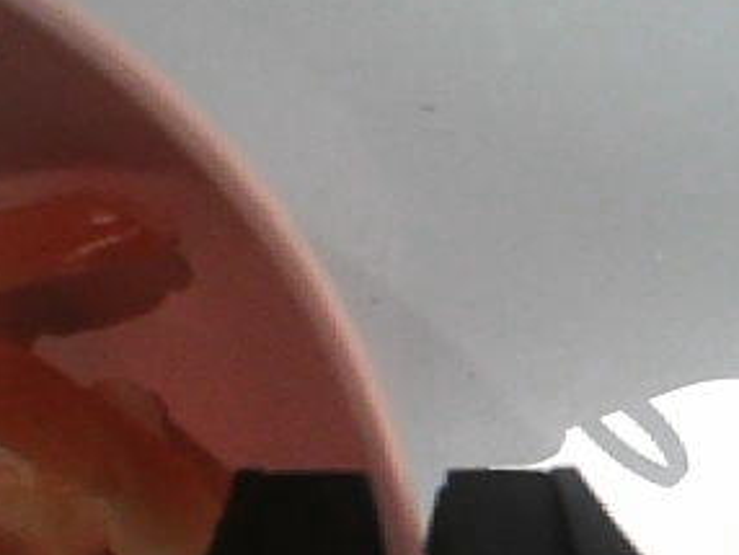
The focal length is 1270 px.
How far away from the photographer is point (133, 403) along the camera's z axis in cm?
15.8

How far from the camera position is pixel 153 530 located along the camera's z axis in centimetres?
15.6

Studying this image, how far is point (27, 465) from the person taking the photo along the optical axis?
156 mm

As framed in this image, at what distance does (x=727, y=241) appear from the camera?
170 millimetres

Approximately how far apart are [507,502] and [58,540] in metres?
0.074

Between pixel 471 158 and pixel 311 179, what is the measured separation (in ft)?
0.071

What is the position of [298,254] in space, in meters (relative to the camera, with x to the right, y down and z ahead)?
(-0.009, -0.003, 0.164)

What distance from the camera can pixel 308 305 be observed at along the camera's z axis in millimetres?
164

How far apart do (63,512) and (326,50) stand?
2.63 inches

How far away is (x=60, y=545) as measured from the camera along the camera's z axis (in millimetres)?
158

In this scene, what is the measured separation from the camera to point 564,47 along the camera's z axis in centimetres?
16.6

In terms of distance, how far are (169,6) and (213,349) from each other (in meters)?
0.045

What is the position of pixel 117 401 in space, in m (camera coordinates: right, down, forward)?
(-0.031, 0.015, 0.158)

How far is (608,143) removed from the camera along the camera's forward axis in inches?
6.61

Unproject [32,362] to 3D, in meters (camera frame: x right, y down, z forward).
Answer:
(-0.041, 0.010, 0.157)

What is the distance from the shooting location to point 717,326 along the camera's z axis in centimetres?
17.2

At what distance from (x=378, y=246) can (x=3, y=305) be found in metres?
0.049
